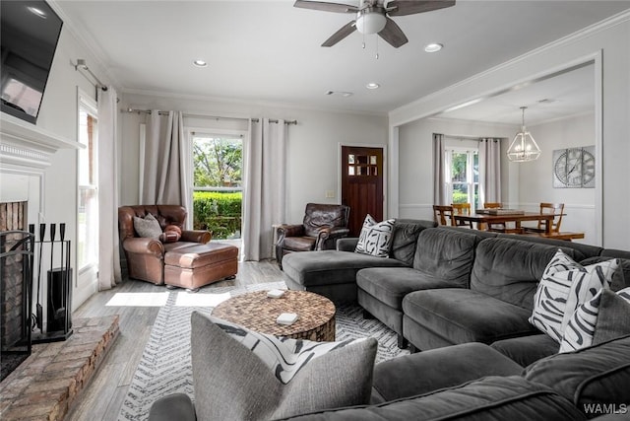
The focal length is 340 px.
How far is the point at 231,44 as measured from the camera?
3510 millimetres

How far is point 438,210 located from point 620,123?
3031 mm

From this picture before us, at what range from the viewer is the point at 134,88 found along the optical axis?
5.00 m

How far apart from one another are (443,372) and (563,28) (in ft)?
11.6

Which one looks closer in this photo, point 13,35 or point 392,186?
point 13,35

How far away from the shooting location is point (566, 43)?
337cm

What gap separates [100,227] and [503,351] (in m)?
4.18

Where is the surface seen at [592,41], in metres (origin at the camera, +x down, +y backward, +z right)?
(-1.58, -3.16, 2.61)

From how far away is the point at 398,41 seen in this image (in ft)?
8.93

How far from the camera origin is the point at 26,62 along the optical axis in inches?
80.9

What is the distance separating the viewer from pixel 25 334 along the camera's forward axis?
2113mm

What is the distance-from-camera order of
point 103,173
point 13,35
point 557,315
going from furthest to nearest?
1. point 103,173
2. point 13,35
3. point 557,315

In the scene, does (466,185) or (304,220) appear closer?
(304,220)

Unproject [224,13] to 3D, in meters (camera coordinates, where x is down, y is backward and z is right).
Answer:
(-1.70, -2.90, -0.78)

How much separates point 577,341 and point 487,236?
5.32ft

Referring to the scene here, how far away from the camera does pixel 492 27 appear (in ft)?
10.3

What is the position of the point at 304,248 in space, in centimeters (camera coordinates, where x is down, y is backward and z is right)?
(53, -467, -14)

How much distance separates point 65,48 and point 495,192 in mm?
7681

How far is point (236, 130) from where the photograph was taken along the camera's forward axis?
223 inches

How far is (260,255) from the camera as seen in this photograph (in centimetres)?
575

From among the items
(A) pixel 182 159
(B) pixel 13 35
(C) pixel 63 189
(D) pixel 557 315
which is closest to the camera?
(D) pixel 557 315

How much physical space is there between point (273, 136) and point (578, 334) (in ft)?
16.9

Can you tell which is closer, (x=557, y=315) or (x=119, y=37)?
(x=557, y=315)
